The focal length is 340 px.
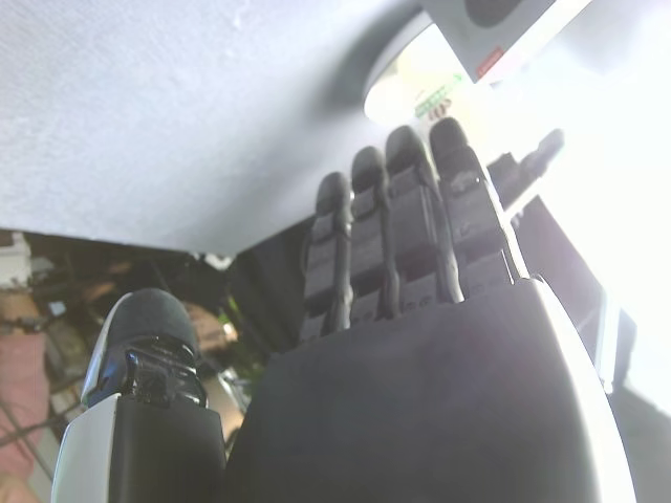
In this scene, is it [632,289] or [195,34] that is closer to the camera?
[195,34]

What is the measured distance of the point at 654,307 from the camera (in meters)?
0.632

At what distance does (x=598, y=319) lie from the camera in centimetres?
67.2

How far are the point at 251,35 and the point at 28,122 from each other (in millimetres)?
158

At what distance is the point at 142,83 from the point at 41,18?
74mm

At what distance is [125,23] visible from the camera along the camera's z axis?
192 millimetres

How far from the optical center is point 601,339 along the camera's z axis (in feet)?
2.150

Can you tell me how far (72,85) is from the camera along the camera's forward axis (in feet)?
0.690

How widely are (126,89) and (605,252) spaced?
758 millimetres

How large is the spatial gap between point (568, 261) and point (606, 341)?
16.9 centimetres

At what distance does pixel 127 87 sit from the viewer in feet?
0.773

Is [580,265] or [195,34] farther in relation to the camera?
[580,265]

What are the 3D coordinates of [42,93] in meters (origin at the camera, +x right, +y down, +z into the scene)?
(-0.192, -0.106, 0.203)

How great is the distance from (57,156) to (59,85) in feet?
0.254

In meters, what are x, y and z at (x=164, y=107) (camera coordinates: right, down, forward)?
(-0.155, -0.127, 0.273)

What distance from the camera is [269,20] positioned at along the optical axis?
0.810 feet

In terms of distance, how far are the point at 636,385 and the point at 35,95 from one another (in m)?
0.944

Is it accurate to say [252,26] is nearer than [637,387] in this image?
Yes

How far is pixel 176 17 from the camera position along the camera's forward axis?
0.206m

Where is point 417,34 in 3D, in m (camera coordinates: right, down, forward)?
(0.056, -0.223, 0.328)

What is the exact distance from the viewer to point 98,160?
0.290 m
